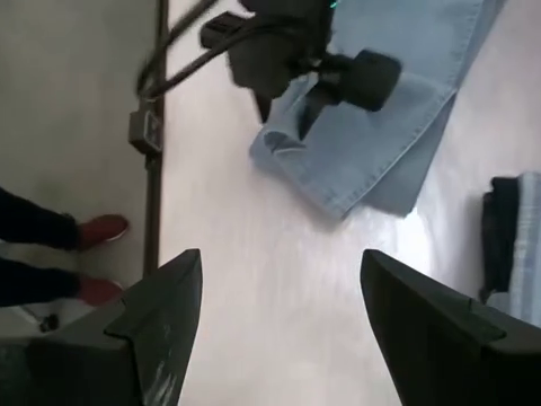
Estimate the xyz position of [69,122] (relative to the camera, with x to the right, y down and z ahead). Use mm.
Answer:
(-882, -353, 1532)

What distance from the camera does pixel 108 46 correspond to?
1.617 meters

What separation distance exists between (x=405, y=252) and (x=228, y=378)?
0.833 feet

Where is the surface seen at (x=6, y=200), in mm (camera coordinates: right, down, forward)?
(-730, -8, 951)

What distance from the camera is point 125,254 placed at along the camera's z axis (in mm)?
1319

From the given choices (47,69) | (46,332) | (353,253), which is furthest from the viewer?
(47,69)

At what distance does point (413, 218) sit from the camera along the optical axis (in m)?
0.446

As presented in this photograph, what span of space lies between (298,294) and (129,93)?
55.01 inches

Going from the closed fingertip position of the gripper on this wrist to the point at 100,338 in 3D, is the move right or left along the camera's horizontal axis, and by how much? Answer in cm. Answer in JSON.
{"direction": "left", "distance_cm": 3.0}

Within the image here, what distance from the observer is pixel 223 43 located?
317 millimetres

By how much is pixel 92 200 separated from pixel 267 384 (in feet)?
4.083

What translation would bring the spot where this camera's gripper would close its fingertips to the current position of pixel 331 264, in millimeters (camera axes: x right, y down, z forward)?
(69, 55, 334)

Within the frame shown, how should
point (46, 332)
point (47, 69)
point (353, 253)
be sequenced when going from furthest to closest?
1. point (47, 69)
2. point (46, 332)
3. point (353, 253)

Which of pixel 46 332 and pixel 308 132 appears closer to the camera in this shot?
pixel 308 132

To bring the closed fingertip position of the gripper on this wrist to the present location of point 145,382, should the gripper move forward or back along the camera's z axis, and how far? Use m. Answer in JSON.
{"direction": "back", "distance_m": 0.048}

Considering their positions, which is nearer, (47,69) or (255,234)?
(255,234)

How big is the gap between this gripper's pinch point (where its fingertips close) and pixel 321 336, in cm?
34.4

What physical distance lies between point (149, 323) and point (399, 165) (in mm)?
442

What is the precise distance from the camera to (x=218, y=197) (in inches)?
19.10

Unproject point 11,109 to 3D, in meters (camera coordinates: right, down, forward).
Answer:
(-1.196, -0.430, 1.595)

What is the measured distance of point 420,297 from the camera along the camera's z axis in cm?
7.7

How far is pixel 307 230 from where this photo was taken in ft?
1.505

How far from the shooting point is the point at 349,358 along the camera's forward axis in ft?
1.350

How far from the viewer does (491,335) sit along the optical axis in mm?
62

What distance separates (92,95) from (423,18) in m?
1.465

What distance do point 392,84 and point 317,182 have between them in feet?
0.574
